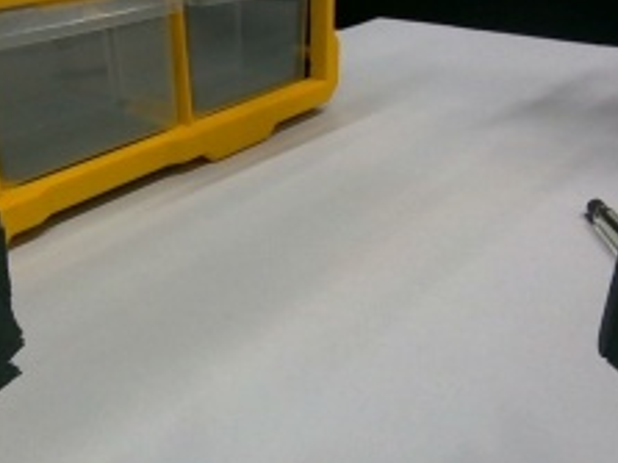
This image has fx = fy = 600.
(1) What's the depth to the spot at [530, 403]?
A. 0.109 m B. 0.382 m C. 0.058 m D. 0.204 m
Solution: D
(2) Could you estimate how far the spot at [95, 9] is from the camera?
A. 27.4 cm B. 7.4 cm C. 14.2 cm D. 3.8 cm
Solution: A
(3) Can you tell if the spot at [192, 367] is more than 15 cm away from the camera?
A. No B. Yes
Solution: B
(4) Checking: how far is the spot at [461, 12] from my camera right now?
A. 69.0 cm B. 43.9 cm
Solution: A
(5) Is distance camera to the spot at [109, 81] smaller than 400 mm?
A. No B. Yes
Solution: B
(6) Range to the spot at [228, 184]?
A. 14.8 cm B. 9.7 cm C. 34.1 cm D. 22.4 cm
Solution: C
